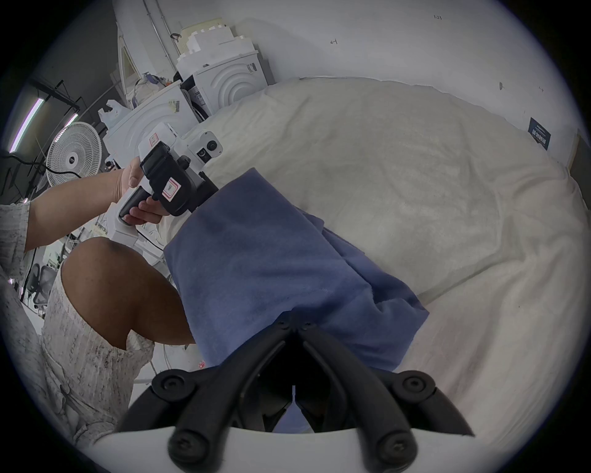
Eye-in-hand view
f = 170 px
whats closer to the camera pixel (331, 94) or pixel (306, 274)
pixel (306, 274)
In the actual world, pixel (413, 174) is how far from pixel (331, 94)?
466 mm
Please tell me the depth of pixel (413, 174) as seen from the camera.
180 mm
